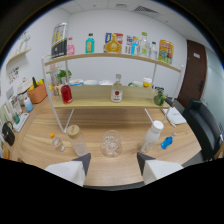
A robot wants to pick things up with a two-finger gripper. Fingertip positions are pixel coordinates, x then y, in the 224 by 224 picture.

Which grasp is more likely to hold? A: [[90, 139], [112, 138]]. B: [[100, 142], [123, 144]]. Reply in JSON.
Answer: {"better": "B", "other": "slips"}

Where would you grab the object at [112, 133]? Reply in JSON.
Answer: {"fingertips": [[99, 142], [124, 144]]}

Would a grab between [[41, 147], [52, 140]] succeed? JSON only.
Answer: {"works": false, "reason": "finger_hits_object"}

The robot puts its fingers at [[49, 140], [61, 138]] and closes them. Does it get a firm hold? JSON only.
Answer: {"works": true}

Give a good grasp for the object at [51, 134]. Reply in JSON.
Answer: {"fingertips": [[49, 144], [61, 136]]}

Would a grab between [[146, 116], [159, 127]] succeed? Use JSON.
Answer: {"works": false, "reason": "slips"}

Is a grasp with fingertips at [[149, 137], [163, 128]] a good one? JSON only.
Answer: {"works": true}

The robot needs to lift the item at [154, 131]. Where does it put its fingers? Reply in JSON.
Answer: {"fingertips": [[146, 127], [161, 136]]}

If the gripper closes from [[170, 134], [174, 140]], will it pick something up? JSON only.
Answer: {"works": true}

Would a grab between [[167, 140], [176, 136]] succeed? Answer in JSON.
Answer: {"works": true}

